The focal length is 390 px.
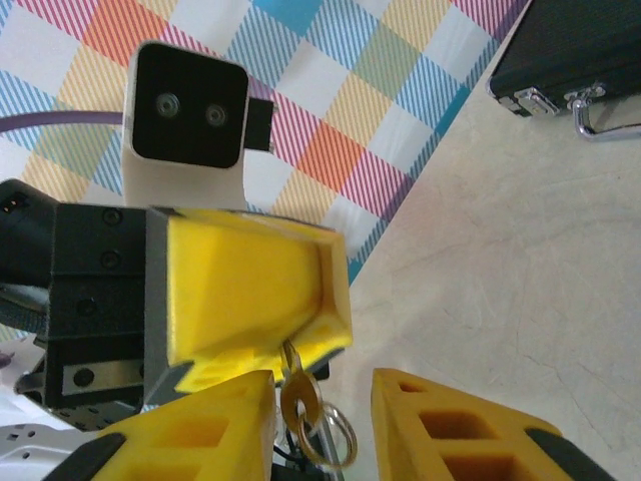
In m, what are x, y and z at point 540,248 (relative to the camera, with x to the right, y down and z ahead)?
(0.193, 0.005, 0.337)

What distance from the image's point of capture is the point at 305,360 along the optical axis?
0.108 metres

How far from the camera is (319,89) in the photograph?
624 mm

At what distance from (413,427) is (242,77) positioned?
0.138 m

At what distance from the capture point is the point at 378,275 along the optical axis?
573 mm

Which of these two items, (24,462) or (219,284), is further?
(24,462)

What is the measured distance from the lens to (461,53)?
648mm

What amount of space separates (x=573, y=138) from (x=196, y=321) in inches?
15.74

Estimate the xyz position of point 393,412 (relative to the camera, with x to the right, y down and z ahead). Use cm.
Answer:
(1.4, 3.0, 6.9)

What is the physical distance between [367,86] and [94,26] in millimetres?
405

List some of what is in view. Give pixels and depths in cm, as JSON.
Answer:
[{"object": "key", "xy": [293, 400], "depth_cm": 9.0}]

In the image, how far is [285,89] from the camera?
615mm

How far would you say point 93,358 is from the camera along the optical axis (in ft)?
0.436

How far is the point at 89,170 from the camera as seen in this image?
23.23 inches

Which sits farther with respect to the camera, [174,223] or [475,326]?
[475,326]

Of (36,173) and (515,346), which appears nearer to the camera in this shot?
(515,346)

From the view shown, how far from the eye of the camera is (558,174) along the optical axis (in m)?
0.358

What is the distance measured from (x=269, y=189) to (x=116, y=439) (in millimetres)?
604
